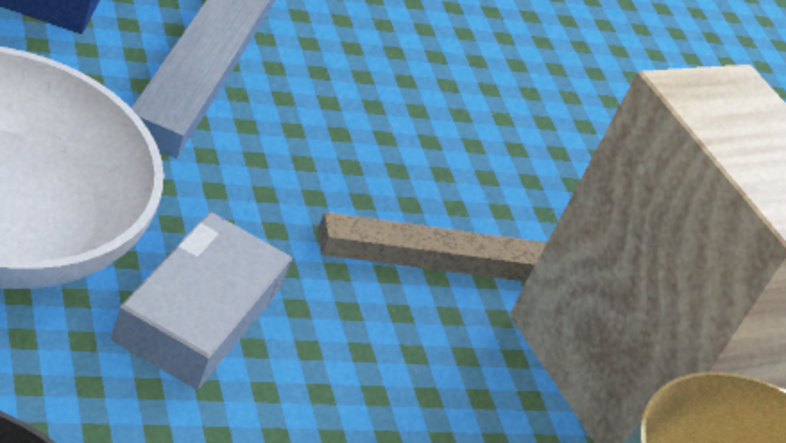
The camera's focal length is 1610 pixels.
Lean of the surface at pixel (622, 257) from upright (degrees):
0
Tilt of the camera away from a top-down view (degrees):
52
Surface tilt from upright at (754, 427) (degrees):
0
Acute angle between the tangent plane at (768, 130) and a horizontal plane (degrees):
0
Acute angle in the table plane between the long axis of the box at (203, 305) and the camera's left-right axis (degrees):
66
